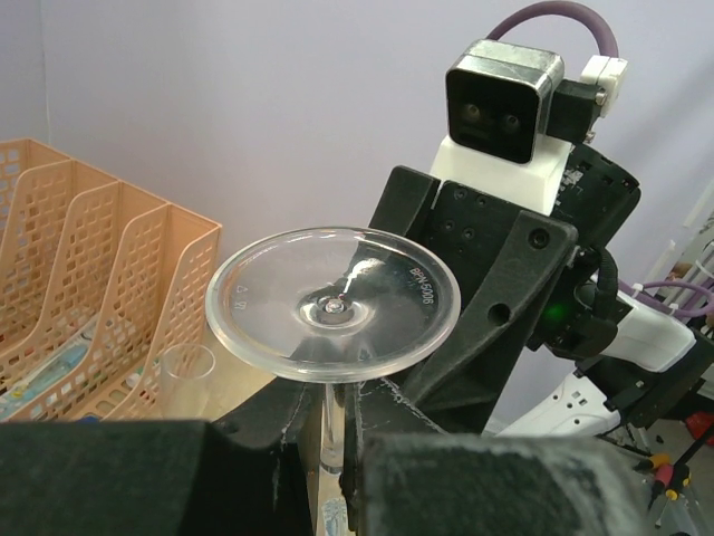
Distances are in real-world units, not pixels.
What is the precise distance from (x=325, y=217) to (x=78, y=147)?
440 mm

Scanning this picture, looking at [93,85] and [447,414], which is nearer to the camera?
[447,414]

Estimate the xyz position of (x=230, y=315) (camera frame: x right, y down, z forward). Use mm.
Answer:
(-33, 11, 108)

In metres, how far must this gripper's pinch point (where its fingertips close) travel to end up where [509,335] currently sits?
0.070

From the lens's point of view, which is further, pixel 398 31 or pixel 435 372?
pixel 398 31

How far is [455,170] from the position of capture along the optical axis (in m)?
0.197

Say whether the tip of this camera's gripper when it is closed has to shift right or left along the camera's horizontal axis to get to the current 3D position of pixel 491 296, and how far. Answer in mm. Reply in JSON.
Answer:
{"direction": "right", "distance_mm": 56}

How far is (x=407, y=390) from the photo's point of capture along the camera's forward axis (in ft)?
0.497

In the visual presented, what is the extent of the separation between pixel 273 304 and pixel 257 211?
63.9 cm

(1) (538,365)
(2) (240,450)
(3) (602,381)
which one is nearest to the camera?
(2) (240,450)

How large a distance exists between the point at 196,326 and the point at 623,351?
21.32 inches

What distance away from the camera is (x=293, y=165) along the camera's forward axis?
0.681 m

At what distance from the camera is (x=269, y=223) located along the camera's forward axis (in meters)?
0.734

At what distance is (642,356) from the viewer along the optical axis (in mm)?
418

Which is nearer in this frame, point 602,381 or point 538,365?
point 602,381

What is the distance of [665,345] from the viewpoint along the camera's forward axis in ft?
1.370

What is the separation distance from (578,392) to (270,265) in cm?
47.3

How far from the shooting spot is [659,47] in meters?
0.548

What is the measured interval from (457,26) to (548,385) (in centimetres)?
61.1

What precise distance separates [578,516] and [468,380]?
14.7 cm

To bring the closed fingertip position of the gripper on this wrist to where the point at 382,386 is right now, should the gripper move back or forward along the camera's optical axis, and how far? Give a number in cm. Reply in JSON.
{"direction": "back", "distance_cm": 5.0}

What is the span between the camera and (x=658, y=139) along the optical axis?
598 millimetres

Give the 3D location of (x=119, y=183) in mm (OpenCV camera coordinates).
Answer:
(-336, -122, 595)

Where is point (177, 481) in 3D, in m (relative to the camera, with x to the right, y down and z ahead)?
(-0.014, 0.015, 0.032)

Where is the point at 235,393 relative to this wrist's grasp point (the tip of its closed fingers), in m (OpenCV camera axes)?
(-0.197, 0.172, 0.552)

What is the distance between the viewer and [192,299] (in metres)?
0.593

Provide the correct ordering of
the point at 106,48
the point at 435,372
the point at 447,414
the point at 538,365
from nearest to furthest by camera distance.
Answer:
the point at 435,372, the point at 447,414, the point at 106,48, the point at 538,365
